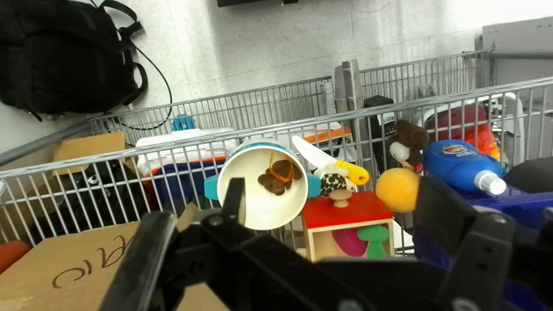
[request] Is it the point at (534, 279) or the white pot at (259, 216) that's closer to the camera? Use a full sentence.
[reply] Comparing how far the point at (534, 279) and the white pot at (259, 216) are from the camera, the nearer is the point at (534, 279).
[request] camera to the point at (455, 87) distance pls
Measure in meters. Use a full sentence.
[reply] The camera is separated from the point at (455, 87) by 1.099 m.
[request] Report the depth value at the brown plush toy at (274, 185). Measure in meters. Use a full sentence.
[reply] In this image, the depth of the brown plush toy at (274, 185) is roughly 0.457 m.
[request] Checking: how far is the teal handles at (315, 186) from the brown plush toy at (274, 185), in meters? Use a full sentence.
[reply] The straight-line distance between the teal handles at (315, 186) and the brown plush toy at (274, 185) is 0.061 m.
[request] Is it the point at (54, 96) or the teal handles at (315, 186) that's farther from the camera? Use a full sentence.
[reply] Between the point at (54, 96) and the teal handles at (315, 186), the object deeper in the scene is the point at (54, 96).
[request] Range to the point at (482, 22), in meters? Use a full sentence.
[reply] The camera is separated from the point at (482, 22) by 1.109 m.
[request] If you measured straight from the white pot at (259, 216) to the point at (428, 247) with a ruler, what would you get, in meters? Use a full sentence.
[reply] From the white pot at (259, 216) to the point at (428, 247) it is 0.246 m.
